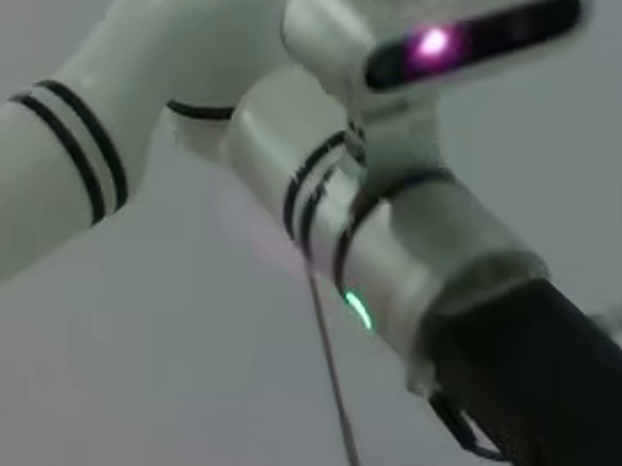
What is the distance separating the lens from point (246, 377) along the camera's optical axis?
79.9 centimetres

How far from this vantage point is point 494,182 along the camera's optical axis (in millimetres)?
824

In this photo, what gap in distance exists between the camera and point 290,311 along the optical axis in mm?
803

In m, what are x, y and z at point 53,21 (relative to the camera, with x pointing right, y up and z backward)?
(-0.144, 0.118, -0.780)

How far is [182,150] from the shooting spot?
0.791m

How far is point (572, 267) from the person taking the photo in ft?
2.738

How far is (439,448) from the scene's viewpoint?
32.33 inches

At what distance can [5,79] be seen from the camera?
775 mm

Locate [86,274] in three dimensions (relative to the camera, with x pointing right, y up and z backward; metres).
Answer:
(-0.126, -0.023, -0.782)

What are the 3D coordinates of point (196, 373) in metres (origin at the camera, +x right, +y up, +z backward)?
(-0.065, -0.080, -0.793)

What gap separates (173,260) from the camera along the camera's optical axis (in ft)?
2.594

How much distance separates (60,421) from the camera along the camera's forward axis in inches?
30.71

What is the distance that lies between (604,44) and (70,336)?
0.360 m

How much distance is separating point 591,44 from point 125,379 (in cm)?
34.0
